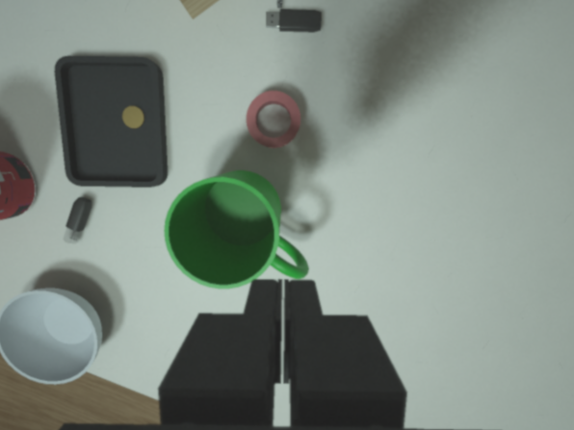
Estimate the distance that separates pixel (40,237) and the plug near (295,20). (in cm) Answer in JSON. Answer: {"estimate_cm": 32.7}
Can you measure the coin near (133,116) to the mug near (229,231), in cm? Answer in JSON. Answer: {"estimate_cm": 14.1}
What depth does the camera see the tray near (102,124) at, in cm? Answer in JSON. Answer: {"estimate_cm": 29.6}
What is the depth value of the plug near (295,20), in cm? Answer in JSON. Answer: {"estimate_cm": 27.6}
At what distance from the camera does the coin near (133,116) appear, in cm? Answer in JSON. Answer: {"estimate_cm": 29.3}
Report the depth value at the mug near (229,231). (in cm) Answer in JSON. Answer: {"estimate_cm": 31.5}
What's the as-the-crow-flies distance from the tray near (102,124) to the bowl near (48,335), in cm? Answer in JSON. Answer: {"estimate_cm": 23.4}
